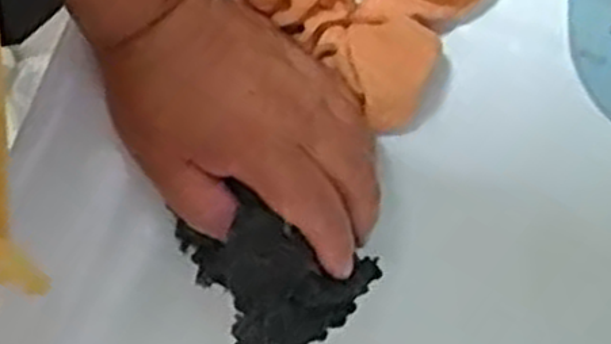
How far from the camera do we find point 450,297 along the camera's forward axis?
528 mm

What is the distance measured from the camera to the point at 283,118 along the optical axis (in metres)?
0.426

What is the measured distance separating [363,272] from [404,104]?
0.080 m

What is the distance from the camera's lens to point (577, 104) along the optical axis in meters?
0.489

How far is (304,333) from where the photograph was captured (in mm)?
452

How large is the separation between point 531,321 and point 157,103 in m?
0.228

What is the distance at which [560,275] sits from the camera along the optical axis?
0.507 meters

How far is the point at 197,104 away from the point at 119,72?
3.6cm

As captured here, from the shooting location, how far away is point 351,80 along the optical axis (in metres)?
0.466

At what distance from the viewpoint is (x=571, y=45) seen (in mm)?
496

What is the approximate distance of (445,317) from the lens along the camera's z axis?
530 millimetres

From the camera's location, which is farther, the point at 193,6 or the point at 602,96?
the point at 602,96

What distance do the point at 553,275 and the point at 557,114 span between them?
0.081m

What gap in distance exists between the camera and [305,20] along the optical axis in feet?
1.526

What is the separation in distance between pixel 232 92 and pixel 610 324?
0.225 meters

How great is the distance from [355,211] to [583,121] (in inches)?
5.00

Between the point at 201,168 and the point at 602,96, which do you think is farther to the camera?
the point at 602,96

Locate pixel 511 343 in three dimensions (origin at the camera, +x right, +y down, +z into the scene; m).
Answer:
(0.106, 0.089, 0.521)

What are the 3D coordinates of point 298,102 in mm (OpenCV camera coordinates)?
(-3, -30, 429)

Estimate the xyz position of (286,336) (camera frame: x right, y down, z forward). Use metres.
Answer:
(-0.009, 0.074, 0.448)
